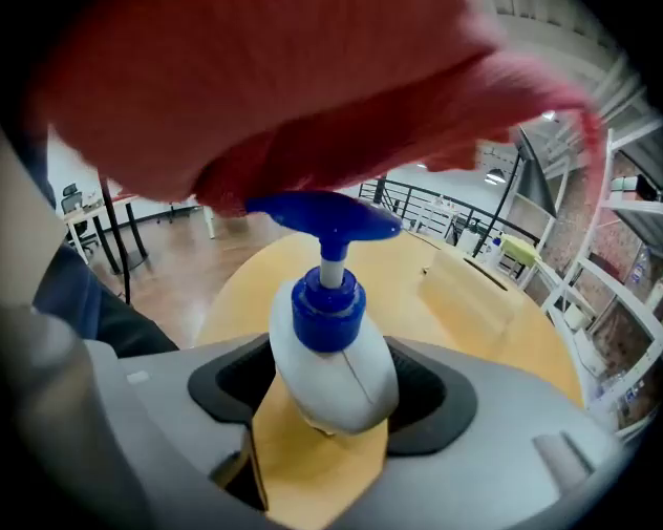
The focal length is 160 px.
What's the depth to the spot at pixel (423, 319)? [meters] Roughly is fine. 0.27 meters.
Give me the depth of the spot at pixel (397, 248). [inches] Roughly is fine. 21 inches.
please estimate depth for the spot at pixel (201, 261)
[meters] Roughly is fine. 1.50 meters.
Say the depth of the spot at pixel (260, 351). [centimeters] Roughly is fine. 9 centimeters.
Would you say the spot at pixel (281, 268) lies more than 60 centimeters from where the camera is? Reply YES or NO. NO.
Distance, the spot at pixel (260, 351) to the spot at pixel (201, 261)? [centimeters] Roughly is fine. 200 centimeters.
